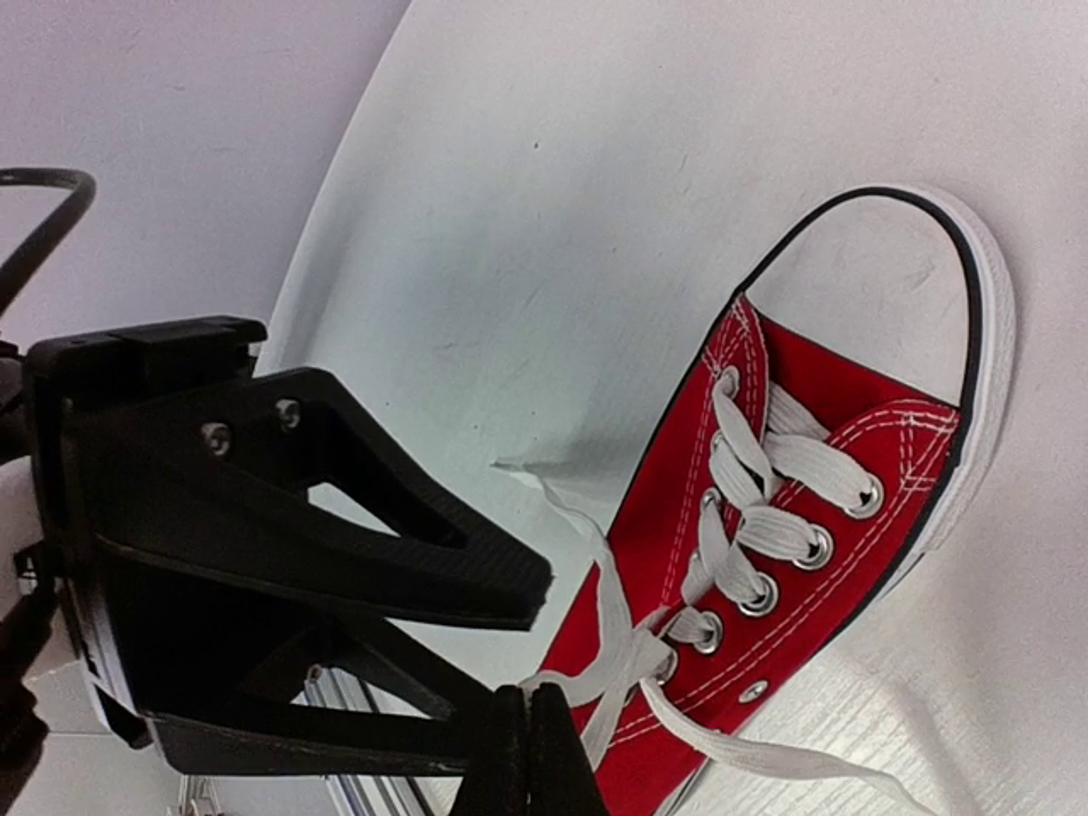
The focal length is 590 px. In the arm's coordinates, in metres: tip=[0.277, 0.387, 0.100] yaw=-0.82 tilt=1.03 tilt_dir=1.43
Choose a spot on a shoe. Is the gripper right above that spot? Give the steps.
Shoe: at (821, 446)
Spot straight below the gripper: (687, 664)
Gap right in the picture: about 0.036 m
Gap up in the picture: about 0.047 m
Picture right, in the arm's axes = (cos(yaw), sin(yaw)) = (cos(-0.82), sin(-0.82)) = (0.682, -0.731)
Picture up, in the arm's axes = (-sin(yaw), cos(yaw)) = (0.731, 0.682)
Move = gap right * picture right + gap up * picture up = 0.036 * (0.682, -0.731) + 0.047 * (0.731, 0.682) = (0.059, 0.006) m
Goal = tip + move = (0.277, 0.387) + (0.059, 0.006) = (0.336, 0.393) m
Length of the move = sqrt(0.059^2 + 0.006^2) = 0.059 m
Lined up (within 0.02 m)? 0.059 >= 0.02, so no
